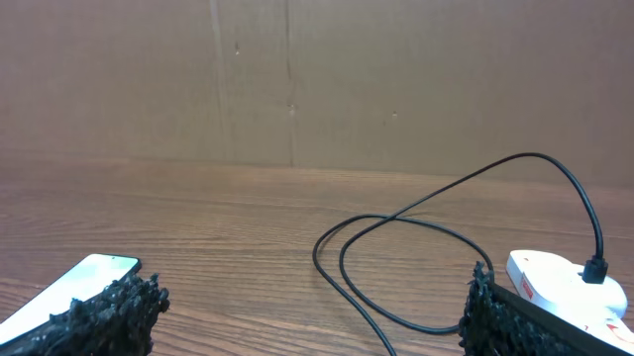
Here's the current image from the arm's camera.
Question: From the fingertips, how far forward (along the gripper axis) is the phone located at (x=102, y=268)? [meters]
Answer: Looks like 0.222m.

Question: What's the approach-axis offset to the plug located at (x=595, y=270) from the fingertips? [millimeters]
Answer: Approximately 137mm.

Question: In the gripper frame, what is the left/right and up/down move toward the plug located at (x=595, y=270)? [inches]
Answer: To line the gripper up with the plug located at (x=595, y=270) in its own frame, it should move 9.1in to the right and 4.3in down.

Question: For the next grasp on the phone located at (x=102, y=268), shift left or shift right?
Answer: The answer is left.

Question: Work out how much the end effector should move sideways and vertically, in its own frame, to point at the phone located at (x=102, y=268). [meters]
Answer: It's 0.250m to the left and 0.183m down in the gripper's frame.

